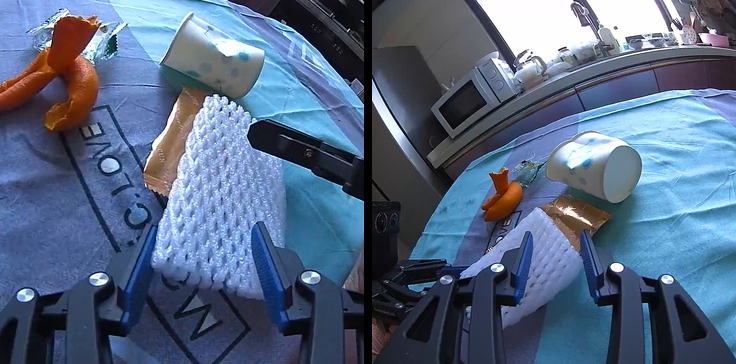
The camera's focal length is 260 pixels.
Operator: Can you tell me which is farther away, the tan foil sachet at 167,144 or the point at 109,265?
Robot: the tan foil sachet at 167,144
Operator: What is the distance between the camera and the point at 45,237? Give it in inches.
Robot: around 4.2 inches
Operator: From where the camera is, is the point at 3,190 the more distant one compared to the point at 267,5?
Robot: nope
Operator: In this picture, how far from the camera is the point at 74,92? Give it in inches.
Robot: around 5.0 inches
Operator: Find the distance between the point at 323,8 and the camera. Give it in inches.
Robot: around 43.5 inches
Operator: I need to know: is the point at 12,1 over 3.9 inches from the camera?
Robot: yep
